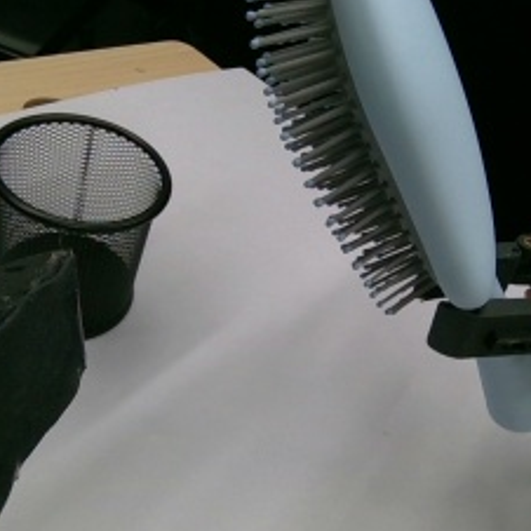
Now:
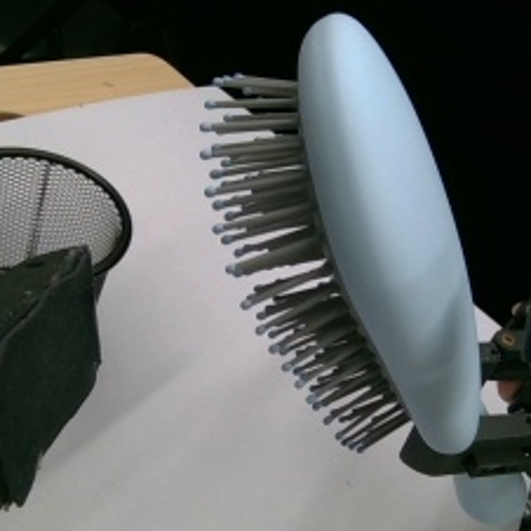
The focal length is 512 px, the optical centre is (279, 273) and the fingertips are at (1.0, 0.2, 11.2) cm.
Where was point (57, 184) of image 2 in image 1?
[100, 148]
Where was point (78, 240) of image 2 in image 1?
[123, 195]
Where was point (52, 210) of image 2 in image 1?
[97, 170]
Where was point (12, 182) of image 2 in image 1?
[60, 146]
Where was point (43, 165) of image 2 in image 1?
[87, 130]
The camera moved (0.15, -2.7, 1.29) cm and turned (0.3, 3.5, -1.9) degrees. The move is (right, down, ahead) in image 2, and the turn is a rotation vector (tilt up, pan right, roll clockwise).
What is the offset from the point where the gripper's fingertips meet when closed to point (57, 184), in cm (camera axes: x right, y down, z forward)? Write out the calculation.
In image 1: (100, 148)
Lens distortion: small
With the camera's turn undone = (100, 148) rotated by (-0.3, -3.5, 1.9) degrees = (69, 141)
Disparity in y = 141 - 184 = -43 px
Pixels from centre = 141 - 273 = -132 px
Depth = (focal length · move down - pixels from centre · move ahead) / disparity = (512 · (-2.7) - (-132) · 1.29) / (-43) = (-1382.4 - (-170.28)) / (-43) = -1212.12 / (-43) = 28.2 cm
Right of the camera = (x - centre x) · depth / focal length = (57 - 279) · 28.2 / 512 = -12.2 cm
Down from the camera = (y - centre y) · depth / focal length = (184 - 273) · 28.2 / 512 = -4.9 cm
From the fingertips = (right, down, depth) - fingertips = (-12.2, -4.9, 28.2) - (1.0, 0.2, 11.2) = (-13.2, -5.1, 17.0) cm
Between the fingers? no
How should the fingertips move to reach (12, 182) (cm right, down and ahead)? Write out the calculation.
In image 1: (60, 146)
Lens distortion: small
With the camera's turn undone = (60, 146) rotated by (-0.3, -3.5, 1.9) degrees = (27, 137)
Disparity in y = 137 - 182 = -45 px
Pixels from centre = 137 - 273 = -136 px
Depth = (focal length · move down - pixels from centre · move ahead) / disparity = (512 · (-2.7) - (-136) · 1.29) / (-45) = (-1382.4 - (-175.44)) / (-45) = -1206.96 / (-45) = 26.8 cm
Right of the camera = (x - centre x) · depth / focal length = (12 - 279) · 26.8 / 512 = -14.0 cm
Down from the camera = (y - centre y) · depth / focal length = (182 - 273) · 26.8 / 512 = -4.8 cm
From the fingertips = (right, down, depth) - fingertips = (-14.0, -4.8, 26.8) - (1.0, 0.2, 11.2) = (-15.0, -5.0, 15.6) cm
Between the fingers? no
